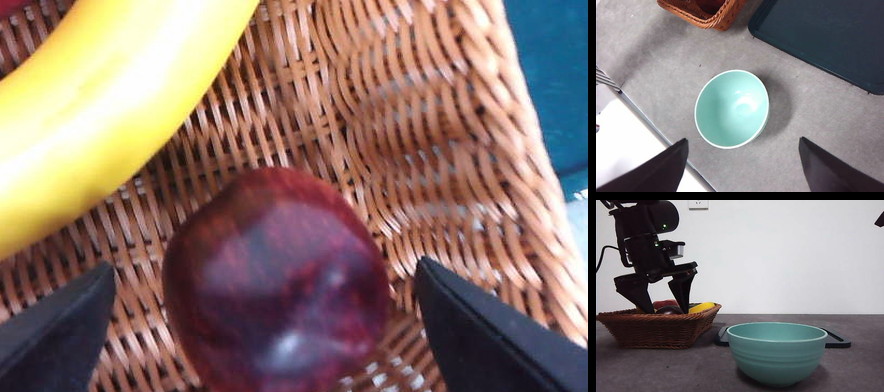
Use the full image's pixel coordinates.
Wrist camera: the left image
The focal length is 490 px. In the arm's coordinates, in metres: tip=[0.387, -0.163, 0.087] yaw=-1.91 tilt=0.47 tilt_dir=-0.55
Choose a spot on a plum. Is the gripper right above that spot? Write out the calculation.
Plum: at (274, 290)
Spot straight below the gripper: (271, 273)
Error right in the picture ≈ -0.001 m
Error up in the picture ≈ -0.001 m
Picture right, in the arm's axes = (cos(yaw), sin(yaw)) = (cos(-1.91), sin(-1.91)) = (-0.333, -0.943)
Picture up, in the arm's axes = (-sin(yaw), cos(yaw)) = (0.943, -0.333)
Move = error right × picture right + error up × picture up = -0.001 × (-0.333, -0.943) + (-0.001) × (0.943, -0.333) = (-0.001, 0.001) m
New position = tip + move = (0.387, -0.163) + (-0.001, 0.001) = (0.386, -0.162) m
Distance to move = √((-0.001)² + 0.001²) = 0.001 m
Lined up (within 0.02 m)? 0.001 < 0.02, so yes
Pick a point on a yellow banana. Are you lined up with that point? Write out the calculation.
Yellow banana: at (99, 100)
Spot straight below the gripper: (271, 273)
Error right in the picture ≈ -0.043 m
Error up in the picture ≈ 0.045 m
Picture right, in the arm's axes = (cos(yaw), sin(yaw)) = (cos(-1.91), sin(-1.91)) = (-0.333, -0.943)
Picture up, in the arm's axes = (-sin(yaw), cos(yaw)) = (0.943, -0.333)
Move = error right × picture right + error up × picture up = -0.043 × (-0.333, -0.943) + 0.045 × (0.943, -0.333) = (0.057, 0.026) m
New position = tip + move = (0.387, -0.163) + (0.057, 0.026) = (0.444, -0.137) m
Distance to move = √(0.057² + 0.026²) = 0.063 m
Lined up (within 0.02 m)? 0.063 ≥ 0.02, so no
